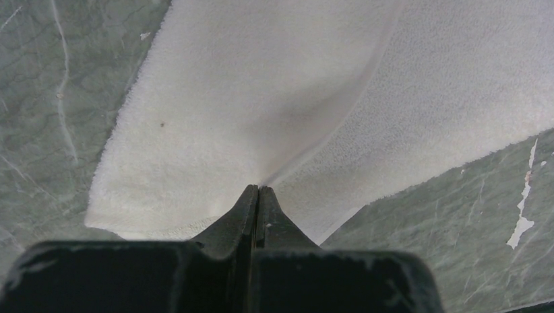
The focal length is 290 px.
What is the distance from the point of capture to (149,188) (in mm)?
181

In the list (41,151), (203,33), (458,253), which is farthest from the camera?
(458,253)

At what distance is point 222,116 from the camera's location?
161 millimetres

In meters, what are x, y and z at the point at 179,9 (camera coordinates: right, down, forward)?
(-0.045, -0.067, 0.132)

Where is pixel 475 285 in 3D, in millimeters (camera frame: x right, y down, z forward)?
(191, 124, 278)

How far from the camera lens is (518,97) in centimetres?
17.2

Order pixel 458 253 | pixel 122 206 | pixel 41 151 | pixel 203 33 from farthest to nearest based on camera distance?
pixel 458 253 > pixel 122 206 > pixel 41 151 > pixel 203 33

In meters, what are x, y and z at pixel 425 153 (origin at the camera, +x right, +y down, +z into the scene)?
(0.095, -0.002, 0.186)

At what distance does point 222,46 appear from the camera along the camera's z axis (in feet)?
0.467

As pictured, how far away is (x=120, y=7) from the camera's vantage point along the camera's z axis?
13.0cm

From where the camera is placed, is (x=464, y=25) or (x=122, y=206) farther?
(x=122, y=206)

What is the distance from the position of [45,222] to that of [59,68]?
110 millimetres

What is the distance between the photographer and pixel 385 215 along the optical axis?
0.709ft

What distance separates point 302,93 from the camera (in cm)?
15.8

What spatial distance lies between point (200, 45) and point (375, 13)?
87mm

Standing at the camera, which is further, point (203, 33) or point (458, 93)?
point (458, 93)

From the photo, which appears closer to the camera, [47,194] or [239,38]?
[239,38]

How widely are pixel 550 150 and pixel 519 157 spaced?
21 mm

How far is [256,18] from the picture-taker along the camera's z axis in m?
0.137

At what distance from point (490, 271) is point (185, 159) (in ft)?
0.950

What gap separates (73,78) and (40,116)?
0.031m

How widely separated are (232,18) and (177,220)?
13.4cm

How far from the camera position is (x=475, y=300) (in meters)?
0.293
